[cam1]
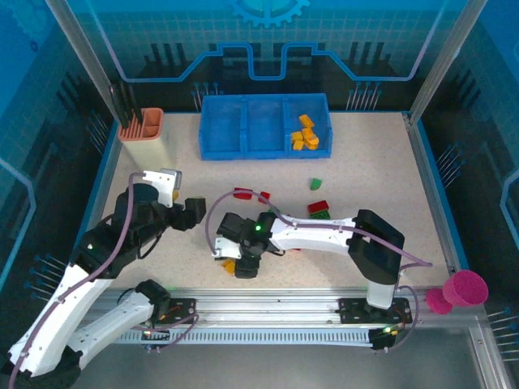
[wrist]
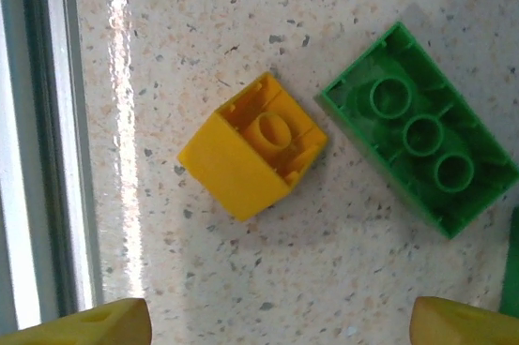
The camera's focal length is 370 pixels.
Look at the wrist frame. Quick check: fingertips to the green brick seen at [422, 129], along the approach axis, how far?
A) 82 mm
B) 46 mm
B) 46 mm
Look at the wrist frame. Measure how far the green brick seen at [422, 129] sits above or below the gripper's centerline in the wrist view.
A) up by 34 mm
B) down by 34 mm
A) up by 34 mm
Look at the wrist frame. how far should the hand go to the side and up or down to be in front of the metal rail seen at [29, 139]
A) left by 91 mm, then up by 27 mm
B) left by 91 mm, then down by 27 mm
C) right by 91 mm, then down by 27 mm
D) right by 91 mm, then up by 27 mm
A) left by 91 mm, then up by 27 mm
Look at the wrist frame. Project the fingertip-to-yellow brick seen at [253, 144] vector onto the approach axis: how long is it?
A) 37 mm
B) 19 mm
A) 37 mm
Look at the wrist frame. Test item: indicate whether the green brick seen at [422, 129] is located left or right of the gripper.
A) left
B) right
B) right
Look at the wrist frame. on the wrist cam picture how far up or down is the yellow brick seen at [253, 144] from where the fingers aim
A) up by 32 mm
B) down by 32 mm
A) up by 32 mm
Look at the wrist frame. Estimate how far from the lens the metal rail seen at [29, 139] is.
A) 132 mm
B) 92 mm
A) 132 mm
